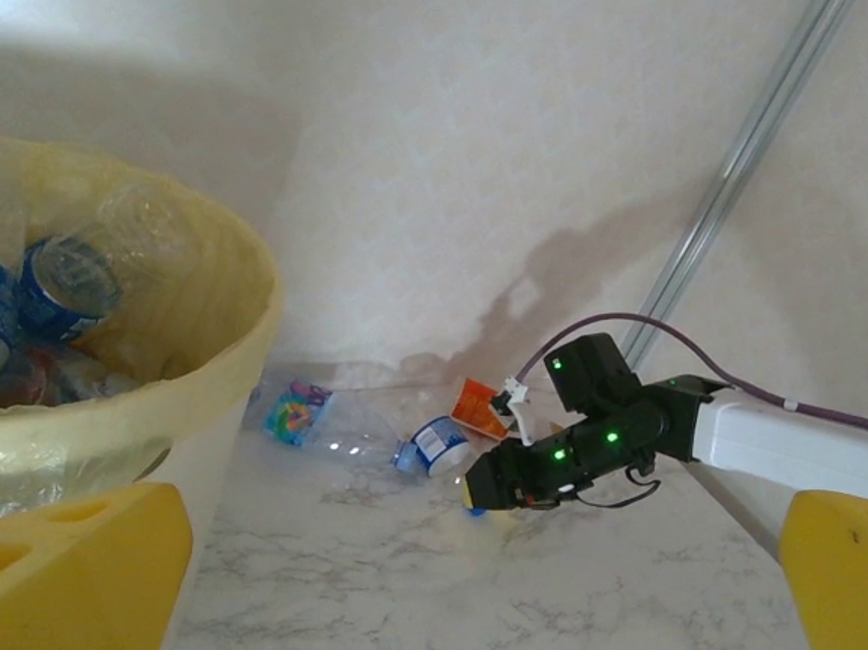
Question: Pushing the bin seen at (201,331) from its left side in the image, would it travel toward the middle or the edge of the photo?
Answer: the middle

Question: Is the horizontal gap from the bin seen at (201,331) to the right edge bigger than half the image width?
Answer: yes

